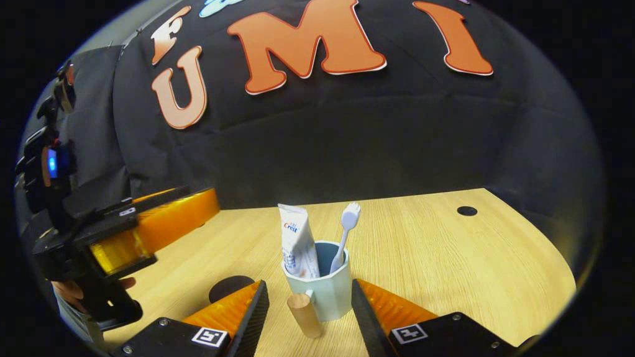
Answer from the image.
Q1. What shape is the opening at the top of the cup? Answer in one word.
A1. Round

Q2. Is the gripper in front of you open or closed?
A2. It's open

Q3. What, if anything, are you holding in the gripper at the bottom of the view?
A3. Nothing yet

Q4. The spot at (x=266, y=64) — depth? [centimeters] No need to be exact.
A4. 44

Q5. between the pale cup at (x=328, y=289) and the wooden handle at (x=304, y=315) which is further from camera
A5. pale cup

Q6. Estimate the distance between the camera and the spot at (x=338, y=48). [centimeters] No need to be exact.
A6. 39

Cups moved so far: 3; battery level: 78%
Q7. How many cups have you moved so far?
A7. 3 cups

